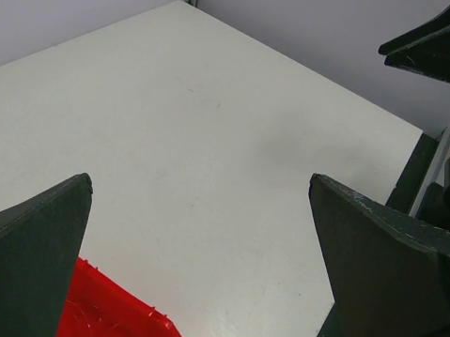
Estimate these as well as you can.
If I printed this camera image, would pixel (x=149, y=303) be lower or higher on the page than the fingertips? Pixel (x=149, y=303) is lower in the camera image.
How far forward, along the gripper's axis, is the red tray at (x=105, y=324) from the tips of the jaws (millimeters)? 18 millimeters ahead.
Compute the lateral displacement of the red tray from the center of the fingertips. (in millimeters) Approximately 108 millimeters to the left.
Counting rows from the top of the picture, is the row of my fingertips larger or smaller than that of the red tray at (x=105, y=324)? The row number is smaller for the fingertips.
